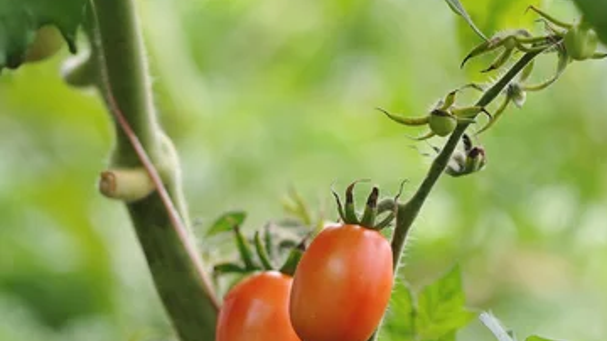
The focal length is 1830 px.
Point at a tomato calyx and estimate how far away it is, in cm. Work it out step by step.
Location: (371, 208)
Edges: (336, 201), (395, 213)
Size in pixels = sqrt((395 - 336)^2 + (213 - 201)^2) = 60 px
Actual size: about 1.8 cm
Distance = focal length * actual size / size in pixels = 1830 * 1.8 / 60 = 54.9 cm
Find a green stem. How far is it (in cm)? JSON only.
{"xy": [166, 240], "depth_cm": 59.6}
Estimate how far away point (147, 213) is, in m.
0.60
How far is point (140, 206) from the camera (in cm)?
60.1
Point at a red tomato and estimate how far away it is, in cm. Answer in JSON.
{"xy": [341, 289], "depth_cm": 52.0}
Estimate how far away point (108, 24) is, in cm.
58.1
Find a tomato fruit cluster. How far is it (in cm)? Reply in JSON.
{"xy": [304, 309], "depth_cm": 53.2}
